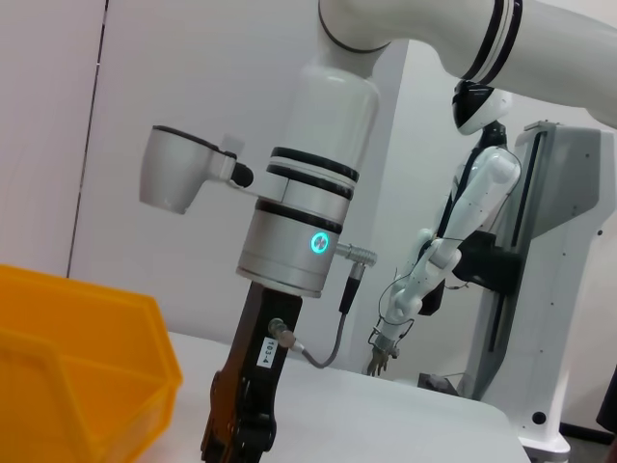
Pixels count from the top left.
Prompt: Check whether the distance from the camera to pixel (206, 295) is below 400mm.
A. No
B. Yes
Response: A. No

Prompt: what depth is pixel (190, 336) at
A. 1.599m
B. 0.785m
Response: B. 0.785m

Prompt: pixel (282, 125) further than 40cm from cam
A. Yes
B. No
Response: A. Yes

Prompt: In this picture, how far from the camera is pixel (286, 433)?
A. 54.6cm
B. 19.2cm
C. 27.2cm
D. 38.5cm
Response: A. 54.6cm

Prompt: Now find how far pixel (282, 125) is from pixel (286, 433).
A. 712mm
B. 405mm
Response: B. 405mm

